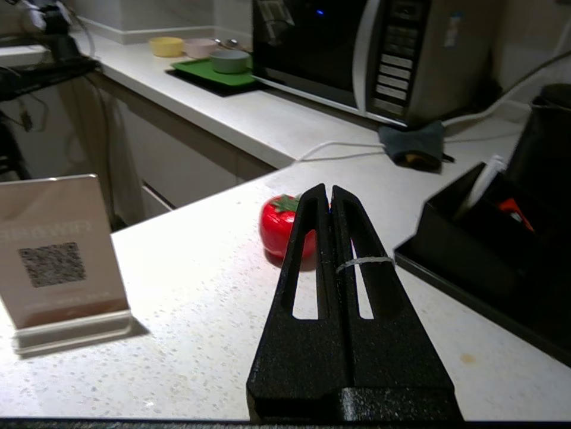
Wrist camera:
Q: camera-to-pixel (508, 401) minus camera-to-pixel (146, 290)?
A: -8.9 cm
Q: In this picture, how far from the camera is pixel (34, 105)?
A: 140.6 cm
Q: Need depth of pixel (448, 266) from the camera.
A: 42.2 cm
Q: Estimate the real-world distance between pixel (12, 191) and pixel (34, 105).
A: 136.1 cm
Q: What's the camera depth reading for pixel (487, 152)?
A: 76.3 cm
